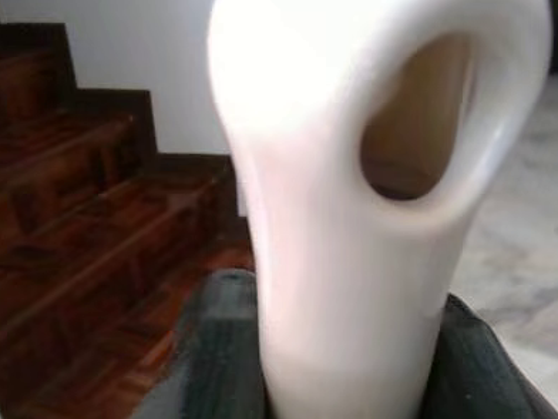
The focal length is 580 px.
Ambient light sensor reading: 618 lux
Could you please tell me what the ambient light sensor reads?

618 lux

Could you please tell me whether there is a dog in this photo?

No, there isn't.

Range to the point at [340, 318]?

5.8 cm.

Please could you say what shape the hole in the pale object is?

Oval

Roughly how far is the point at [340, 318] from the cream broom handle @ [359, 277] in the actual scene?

0.5 cm.

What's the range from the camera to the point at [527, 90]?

6.5 cm.

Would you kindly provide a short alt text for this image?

Gripper holding a pale object near stairs

